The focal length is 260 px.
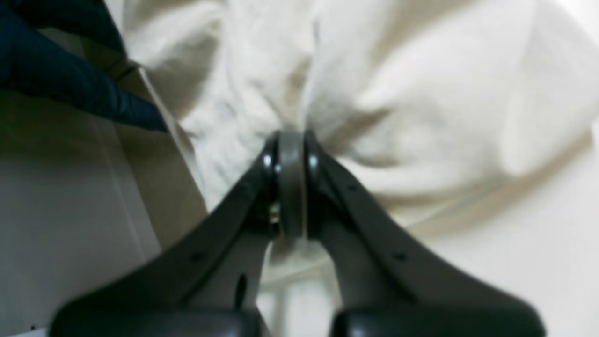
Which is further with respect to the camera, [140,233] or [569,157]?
[140,233]

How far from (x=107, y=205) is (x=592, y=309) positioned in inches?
64.45

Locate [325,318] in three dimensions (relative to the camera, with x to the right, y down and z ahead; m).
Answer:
(0.014, 0.079, 0.136)

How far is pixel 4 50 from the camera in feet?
1.845

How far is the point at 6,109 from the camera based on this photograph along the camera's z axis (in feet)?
3.759

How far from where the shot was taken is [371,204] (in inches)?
2.96

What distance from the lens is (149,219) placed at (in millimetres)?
1407

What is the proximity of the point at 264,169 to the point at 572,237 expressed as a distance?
0.384 feet

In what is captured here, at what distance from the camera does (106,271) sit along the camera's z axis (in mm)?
1182

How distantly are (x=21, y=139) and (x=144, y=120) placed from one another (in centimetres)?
73.3

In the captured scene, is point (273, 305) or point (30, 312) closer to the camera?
point (273, 305)

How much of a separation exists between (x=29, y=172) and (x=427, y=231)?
161.8cm

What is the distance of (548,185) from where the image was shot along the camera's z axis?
97mm

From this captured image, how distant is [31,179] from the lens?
111.8cm

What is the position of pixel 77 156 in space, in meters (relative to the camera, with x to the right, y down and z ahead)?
(-1.134, -0.063, 1.295)

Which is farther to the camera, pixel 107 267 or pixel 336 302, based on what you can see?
pixel 107 267

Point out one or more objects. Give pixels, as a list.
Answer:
- shirt (421, 107)

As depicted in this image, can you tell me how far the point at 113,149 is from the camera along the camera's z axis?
143.7 centimetres
